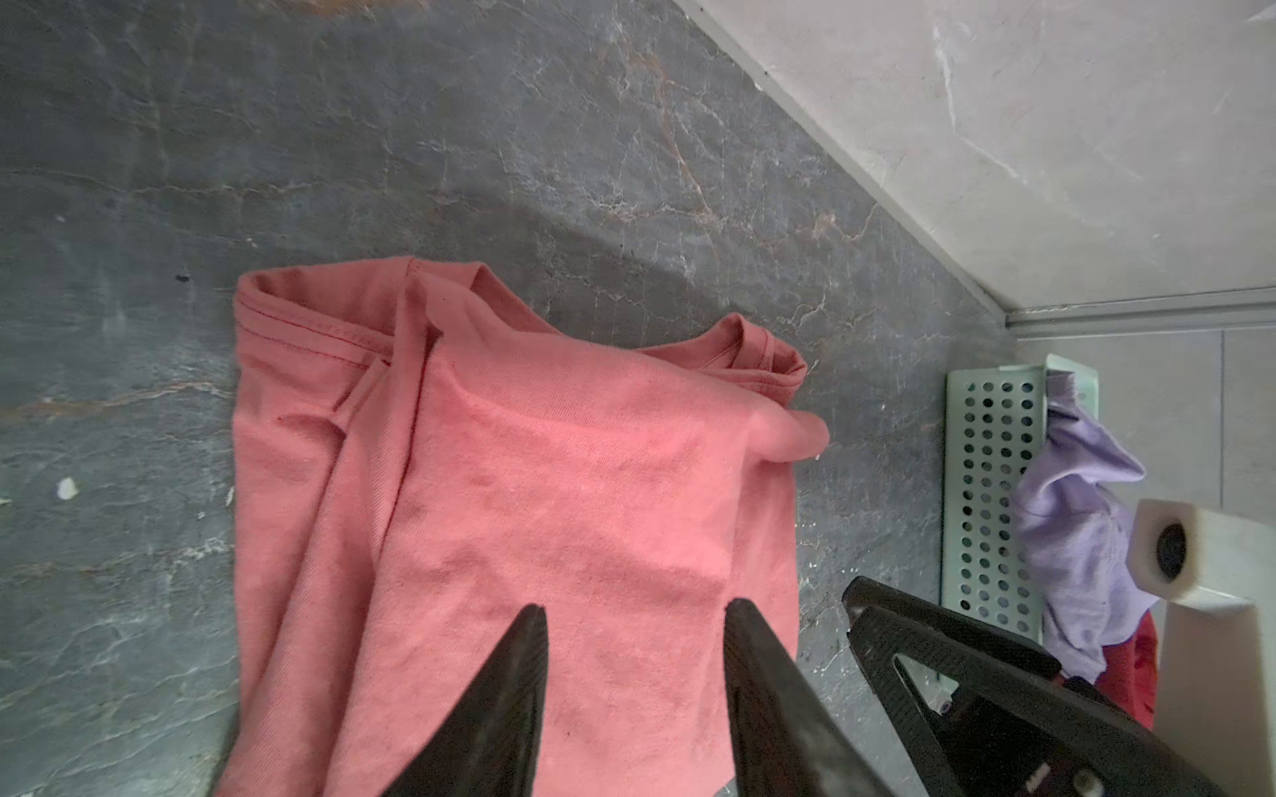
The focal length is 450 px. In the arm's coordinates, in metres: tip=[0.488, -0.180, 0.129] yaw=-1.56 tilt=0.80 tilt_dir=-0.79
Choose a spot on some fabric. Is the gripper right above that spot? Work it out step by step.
Fabric: at (476, 466)
Where the gripper would land: (501, 546)
Offset right in the picture ≈ -0.010 m
Offset up in the picture ≈ 0.027 m
Picture right, in the arm's axes = (cos(yaw), sin(yaw)) = (cos(-1.56), sin(-1.56)) = (0.011, -1.000)
Picture up, in the arm's axes = (-sin(yaw), cos(yaw)) = (1.000, 0.011)
Move = offset right × picture right + offset up × picture up = -0.010 × (0.011, -1.000) + 0.027 × (1.000, 0.011) = (0.027, 0.010) m
Target = tip + move = (0.488, -0.180) + (0.027, 0.010) = (0.515, -0.170) m
Length of the move = √(0.027² + 0.010²) = 0.029 m
Lined up (within 0.02 m)? 0.029 ≥ 0.02, so no
